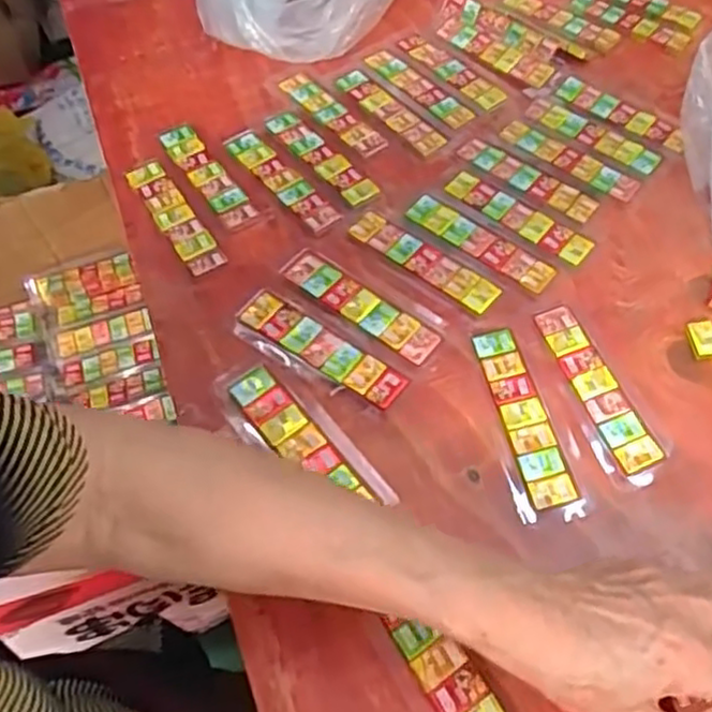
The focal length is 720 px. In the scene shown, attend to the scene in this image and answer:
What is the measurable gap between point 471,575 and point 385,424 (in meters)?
0.134

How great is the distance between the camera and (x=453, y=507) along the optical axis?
42.2cm

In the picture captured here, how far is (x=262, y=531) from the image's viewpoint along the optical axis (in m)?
0.334

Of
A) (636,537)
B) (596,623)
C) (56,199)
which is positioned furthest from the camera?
(56,199)

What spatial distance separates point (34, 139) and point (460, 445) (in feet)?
4.052

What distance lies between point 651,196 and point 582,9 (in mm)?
251

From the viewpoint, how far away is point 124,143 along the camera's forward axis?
1.908 ft

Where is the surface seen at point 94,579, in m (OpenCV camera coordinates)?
(-0.242, 0.208, 0.752)

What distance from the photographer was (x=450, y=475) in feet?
1.413

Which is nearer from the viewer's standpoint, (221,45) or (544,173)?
(544,173)

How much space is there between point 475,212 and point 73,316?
1.589ft

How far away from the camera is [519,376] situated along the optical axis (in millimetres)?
451

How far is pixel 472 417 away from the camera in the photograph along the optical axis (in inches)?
17.47

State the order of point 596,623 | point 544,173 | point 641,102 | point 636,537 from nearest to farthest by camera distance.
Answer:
point 596,623 → point 636,537 → point 544,173 → point 641,102

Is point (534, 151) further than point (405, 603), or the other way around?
point (534, 151)

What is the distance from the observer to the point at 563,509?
40.5cm

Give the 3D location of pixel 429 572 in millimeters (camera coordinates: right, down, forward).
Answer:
(34, 95, 330)

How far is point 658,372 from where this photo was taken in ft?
1.496

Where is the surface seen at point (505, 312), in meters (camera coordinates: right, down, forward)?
(0.101, -0.030, 0.477)

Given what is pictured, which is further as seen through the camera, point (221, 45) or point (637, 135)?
point (221, 45)

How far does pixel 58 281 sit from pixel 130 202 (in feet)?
0.947

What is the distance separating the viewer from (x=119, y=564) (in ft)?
1.154

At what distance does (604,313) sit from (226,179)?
29.8cm
